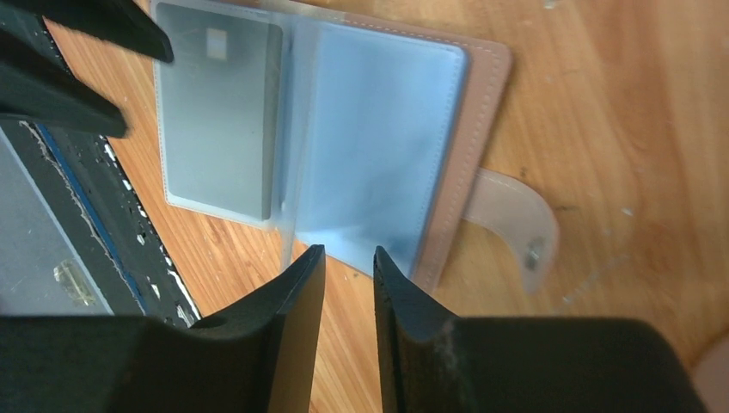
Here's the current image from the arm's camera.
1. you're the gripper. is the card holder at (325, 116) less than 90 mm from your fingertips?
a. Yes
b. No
a
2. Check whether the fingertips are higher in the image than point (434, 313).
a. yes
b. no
a
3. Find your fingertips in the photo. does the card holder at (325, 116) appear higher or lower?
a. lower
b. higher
b
